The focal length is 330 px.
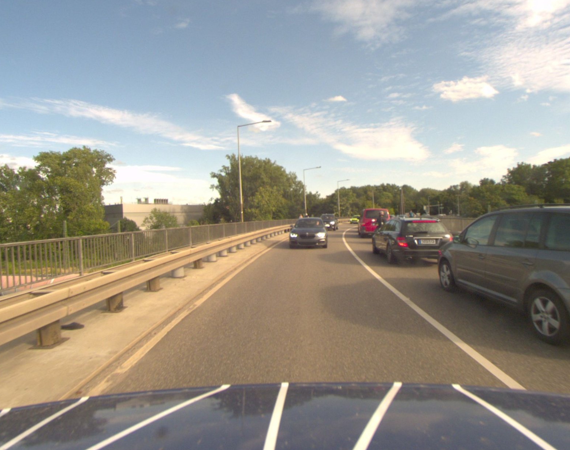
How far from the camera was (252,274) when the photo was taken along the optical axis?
9334mm

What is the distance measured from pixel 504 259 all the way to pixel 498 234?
15.7 inches

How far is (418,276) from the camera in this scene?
8.89 m

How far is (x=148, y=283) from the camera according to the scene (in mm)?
5549

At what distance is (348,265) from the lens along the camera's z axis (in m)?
10.9

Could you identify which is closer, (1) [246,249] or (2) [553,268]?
(2) [553,268]

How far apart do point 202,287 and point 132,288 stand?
2.41 meters

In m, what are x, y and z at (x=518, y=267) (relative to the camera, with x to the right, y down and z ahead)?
(3.02, 0.54, 4.32)

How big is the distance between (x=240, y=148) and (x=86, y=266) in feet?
60.8

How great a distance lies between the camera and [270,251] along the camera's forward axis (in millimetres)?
15164

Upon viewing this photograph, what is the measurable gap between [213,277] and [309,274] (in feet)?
8.53

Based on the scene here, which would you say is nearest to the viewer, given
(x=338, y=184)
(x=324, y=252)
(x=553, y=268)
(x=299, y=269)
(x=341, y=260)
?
(x=553, y=268)

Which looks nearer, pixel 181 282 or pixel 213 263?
pixel 181 282

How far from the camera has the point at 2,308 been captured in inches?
234

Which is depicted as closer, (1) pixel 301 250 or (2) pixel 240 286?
(2) pixel 240 286

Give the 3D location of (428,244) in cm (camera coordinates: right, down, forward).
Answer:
(399, 54, 929)

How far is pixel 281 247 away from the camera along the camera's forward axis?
16791mm

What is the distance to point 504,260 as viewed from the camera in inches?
183

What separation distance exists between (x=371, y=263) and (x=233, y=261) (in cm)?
466

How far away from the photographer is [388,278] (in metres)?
8.63

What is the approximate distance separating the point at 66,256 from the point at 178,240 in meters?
6.53

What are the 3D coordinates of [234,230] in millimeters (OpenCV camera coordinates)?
(-3462, 342, 22668)

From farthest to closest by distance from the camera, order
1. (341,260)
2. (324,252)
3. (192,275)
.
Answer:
(324,252), (341,260), (192,275)
